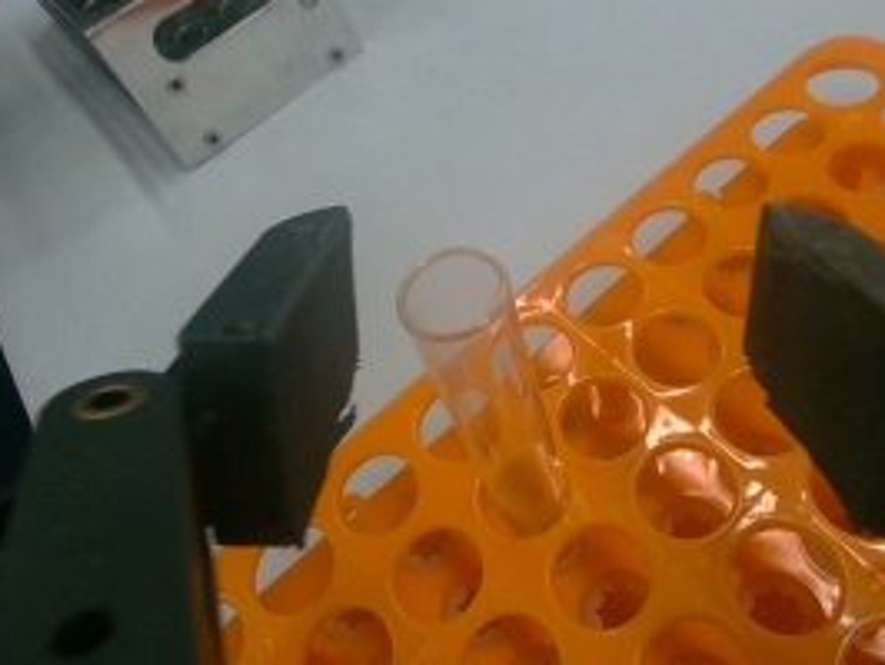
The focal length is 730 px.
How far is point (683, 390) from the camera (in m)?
0.150
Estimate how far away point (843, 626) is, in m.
0.118
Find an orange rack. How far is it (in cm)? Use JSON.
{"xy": [707, 563], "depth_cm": 12.9}
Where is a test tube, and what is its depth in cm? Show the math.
Location: (457, 307)
Edges: (450, 411), (530, 371)
Span in the image = √((530 − 450)² + (411 − 371)²) = 89 px
True span ≈ 1.3 cm
Depth = focal length × true span / span in the image = 730 × 1.3 / 89 = 10.7 cm
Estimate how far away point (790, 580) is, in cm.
12.6
